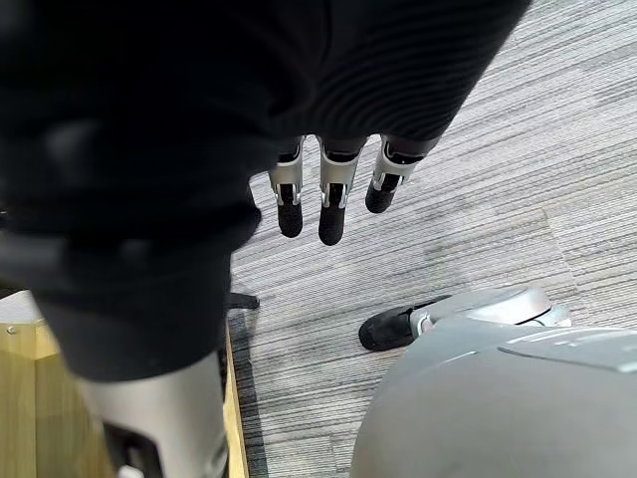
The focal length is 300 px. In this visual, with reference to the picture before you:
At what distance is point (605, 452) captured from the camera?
0.206 ft

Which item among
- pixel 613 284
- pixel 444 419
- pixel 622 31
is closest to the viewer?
pixel 444 419

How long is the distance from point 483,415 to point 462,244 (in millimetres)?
487

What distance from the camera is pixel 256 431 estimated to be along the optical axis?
586 millimetres

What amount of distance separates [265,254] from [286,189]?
51.2 cm

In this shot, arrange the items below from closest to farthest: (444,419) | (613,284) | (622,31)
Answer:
(444,419) < (613,284) < (622,31)

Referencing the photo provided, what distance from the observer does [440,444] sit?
88 millimetres

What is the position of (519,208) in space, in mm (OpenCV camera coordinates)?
(351, -72, 505)

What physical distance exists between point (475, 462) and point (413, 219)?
1.700ft

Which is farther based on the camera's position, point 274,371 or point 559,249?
point 274,371

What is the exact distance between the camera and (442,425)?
0.094 metres

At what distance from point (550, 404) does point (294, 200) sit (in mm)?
129

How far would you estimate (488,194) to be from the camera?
524mm

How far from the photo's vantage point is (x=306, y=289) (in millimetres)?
605

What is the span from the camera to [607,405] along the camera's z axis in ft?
0.239

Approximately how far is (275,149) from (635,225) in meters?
0.635

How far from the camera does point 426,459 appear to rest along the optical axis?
0.087 meters

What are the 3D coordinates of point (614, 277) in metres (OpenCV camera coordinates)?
(0.458, 0.039, 0.445)

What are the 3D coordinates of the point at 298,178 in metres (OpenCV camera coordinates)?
(-0.006, -0.035, 0.145)

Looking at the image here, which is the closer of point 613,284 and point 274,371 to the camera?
point 613,284

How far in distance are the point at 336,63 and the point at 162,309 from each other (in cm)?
5.3

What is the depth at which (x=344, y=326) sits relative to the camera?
0.565 m

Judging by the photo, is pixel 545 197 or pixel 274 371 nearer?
pixel 545 197
